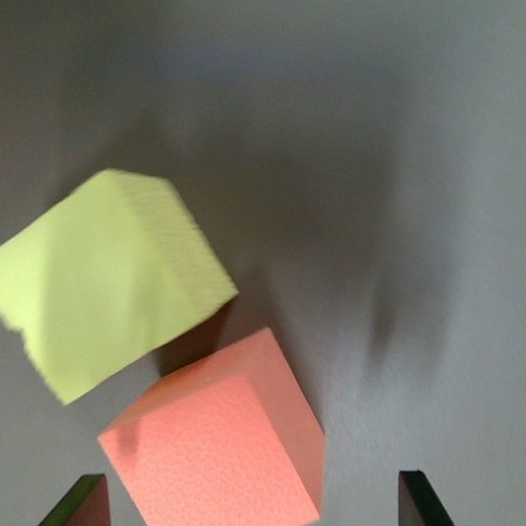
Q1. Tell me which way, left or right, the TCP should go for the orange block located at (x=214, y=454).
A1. left

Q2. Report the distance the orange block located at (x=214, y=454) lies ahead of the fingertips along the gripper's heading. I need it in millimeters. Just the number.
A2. 8

